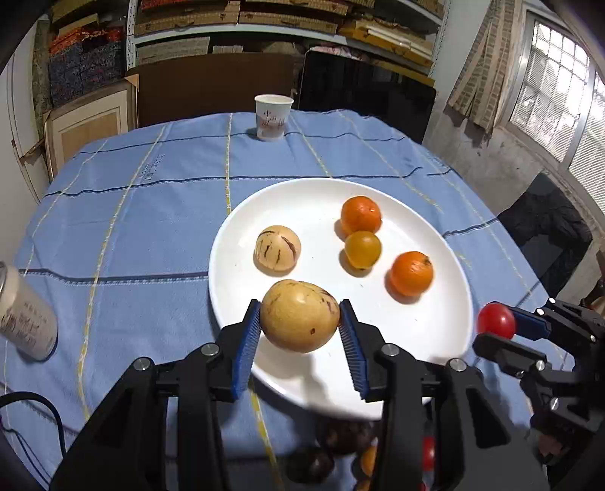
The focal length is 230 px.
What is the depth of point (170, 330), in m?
0.166
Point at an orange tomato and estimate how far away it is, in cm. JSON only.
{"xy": [360, 213], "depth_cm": 22.9}
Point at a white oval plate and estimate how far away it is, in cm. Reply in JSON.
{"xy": [433, 328], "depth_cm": 19.4}
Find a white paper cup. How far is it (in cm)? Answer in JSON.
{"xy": [272, 108], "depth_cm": 35.7}
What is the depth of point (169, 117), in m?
0.921
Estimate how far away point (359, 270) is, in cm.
23.0
